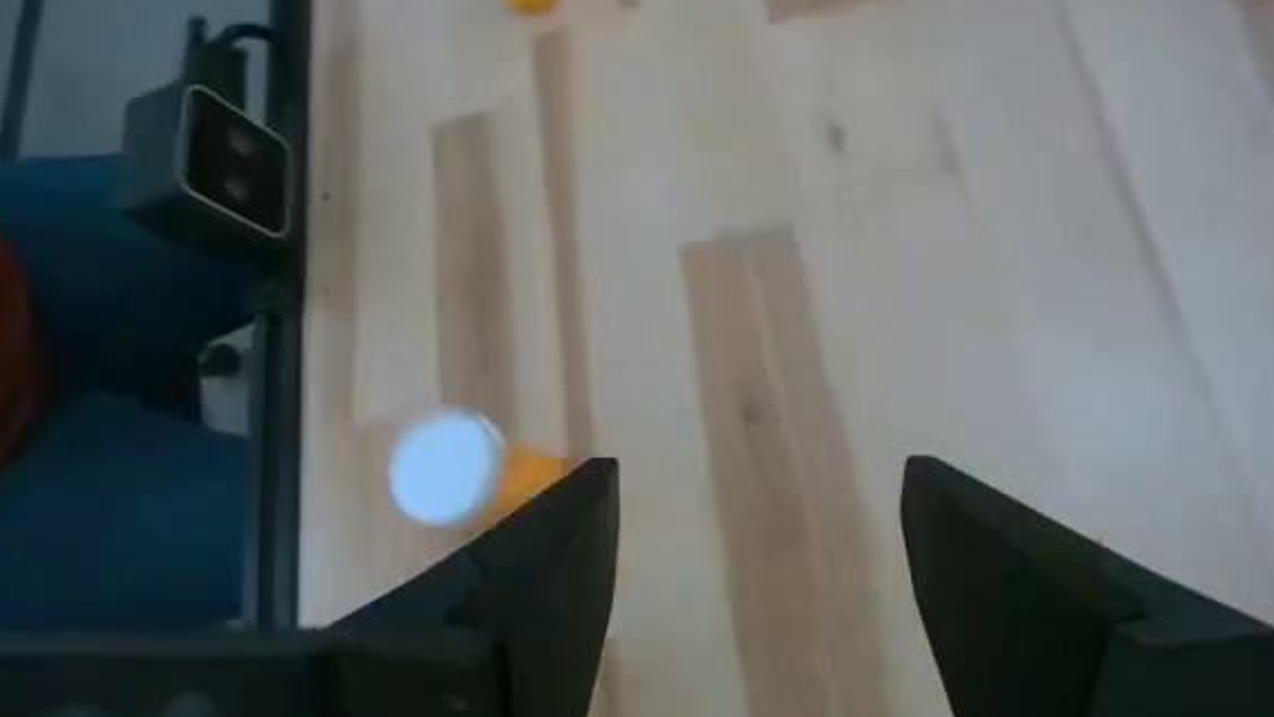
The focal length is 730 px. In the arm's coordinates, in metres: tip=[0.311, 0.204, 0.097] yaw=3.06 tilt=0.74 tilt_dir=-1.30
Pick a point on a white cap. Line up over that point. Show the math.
White cap: at (447, 456)
Going straight down, the gripper lands at: (833, 545)
Gap right in the image ~ -0.079 m
Gap up in the image ~ 0.016 m
Image right, in the arm's axes = (cos(yaw), sin(yaw)) = (cos(3.06), sin(3.06)) = (-0.997, 0.082)
Image up, in the arm's axes = (-sin(yaw), cos(yaw)) = (-0.082, -0.997)
Move = gap right * image right + gap up * image up = -0.079 * (-0.997, 0.082) + 0.016 * (-0.082, -0.997) = (0.077, -0.022) m
Target = tip + move = (0.311, 0.204) + (0.077, -0.022) = (0.388, 0.182) m
Distance to move = sqrt(0.077**2 + (-0.022)**2) = 0.080 m
Lined up already (within 0.02 m)? 0.080 >= 0.02, so no
